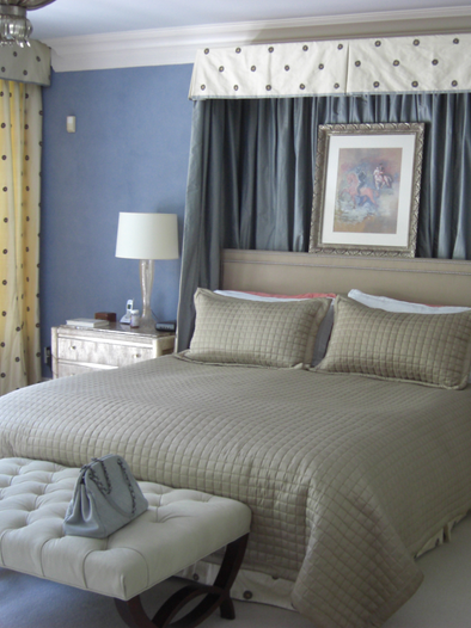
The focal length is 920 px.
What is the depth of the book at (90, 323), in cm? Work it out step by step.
Edge pixels: (65, 321), (109, 324)
Physical span ≈ 30.2 cm
Span in pixels = √((109 − 65)² + (324 − 321)²) = 44 px
Depth = focal length × physical span / span in pixels = 920 × 30.2 / 44 = 631.5 cm
